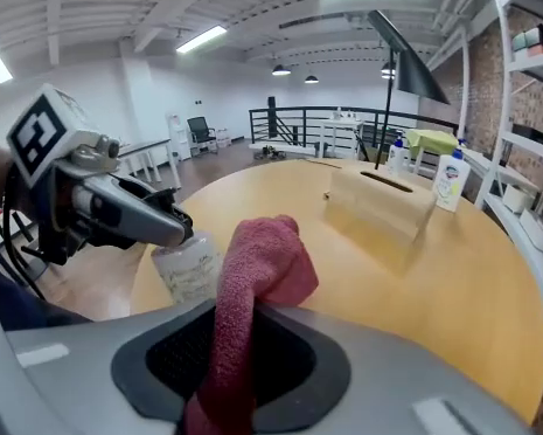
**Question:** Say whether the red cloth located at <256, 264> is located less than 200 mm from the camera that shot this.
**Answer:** yes

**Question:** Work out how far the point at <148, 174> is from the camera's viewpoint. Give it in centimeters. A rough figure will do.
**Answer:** 275 cm

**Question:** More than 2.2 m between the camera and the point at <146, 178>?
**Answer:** yes

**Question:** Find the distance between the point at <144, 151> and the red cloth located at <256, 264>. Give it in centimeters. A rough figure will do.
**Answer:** 243 cm

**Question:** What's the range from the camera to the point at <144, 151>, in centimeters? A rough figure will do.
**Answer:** 176 cm

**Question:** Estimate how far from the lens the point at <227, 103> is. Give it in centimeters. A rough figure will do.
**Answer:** 427 cm

